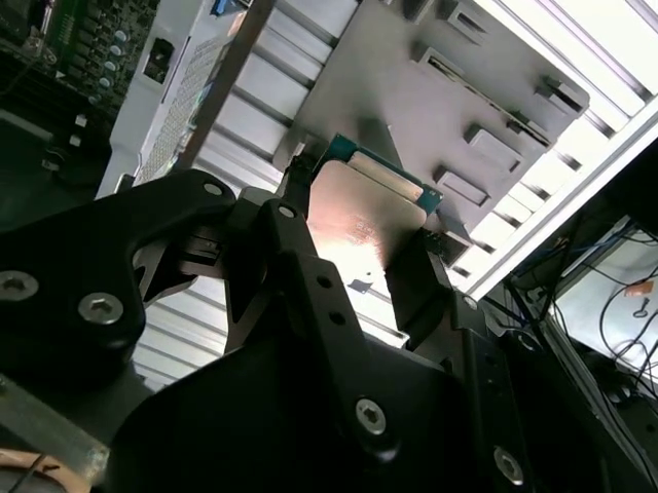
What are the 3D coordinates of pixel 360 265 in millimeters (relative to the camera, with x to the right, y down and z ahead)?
(12, 8, 155)

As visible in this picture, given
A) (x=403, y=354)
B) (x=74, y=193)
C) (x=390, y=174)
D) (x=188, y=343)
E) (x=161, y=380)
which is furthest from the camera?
(x=161, y=380)

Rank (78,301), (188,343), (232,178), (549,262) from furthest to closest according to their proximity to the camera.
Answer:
1. (549,262)
2. (188,343)
3. (232,178)
4. (78,301)

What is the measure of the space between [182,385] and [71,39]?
362mm

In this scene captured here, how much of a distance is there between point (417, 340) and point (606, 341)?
178.9 centimetres

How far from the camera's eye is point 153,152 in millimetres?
253

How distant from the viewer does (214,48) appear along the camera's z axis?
263 mm

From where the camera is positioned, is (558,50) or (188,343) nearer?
(558,50)

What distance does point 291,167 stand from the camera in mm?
141

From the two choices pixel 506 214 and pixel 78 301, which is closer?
pixel 78 301

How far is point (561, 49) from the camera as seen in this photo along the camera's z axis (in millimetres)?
343

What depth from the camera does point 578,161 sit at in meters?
0.398

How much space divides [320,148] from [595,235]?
126.0cm

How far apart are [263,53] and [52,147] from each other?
199 millimetres

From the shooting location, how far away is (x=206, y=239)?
4.04 inches

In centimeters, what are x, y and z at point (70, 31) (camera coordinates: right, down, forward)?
(-20.0, -16.7, 31.5)

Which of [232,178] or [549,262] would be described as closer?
[232,178]

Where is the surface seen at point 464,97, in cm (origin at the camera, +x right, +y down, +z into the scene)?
(12.1, -13.1, 35.9)

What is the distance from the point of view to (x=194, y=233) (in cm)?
10.1

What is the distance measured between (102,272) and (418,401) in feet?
0.203

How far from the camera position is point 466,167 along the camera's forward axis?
0.394m

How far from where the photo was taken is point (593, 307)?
1441mm

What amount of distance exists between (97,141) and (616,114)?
1.546 ft
